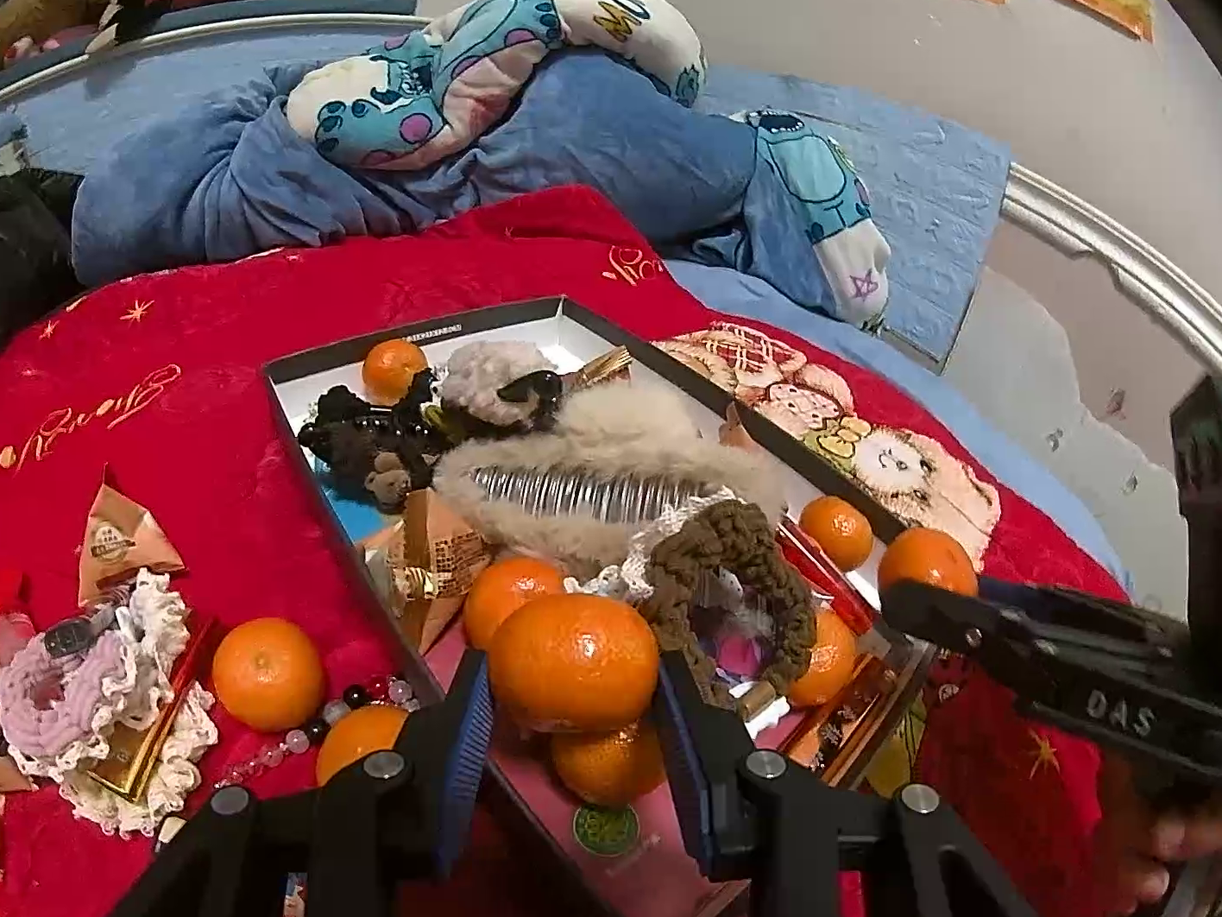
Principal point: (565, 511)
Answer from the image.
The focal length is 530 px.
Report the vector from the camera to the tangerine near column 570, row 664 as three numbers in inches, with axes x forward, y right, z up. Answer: (4.0, 0.0, -1.1)
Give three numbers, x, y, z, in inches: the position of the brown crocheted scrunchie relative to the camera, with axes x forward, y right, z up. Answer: (5.3, 1.6, -0.1)
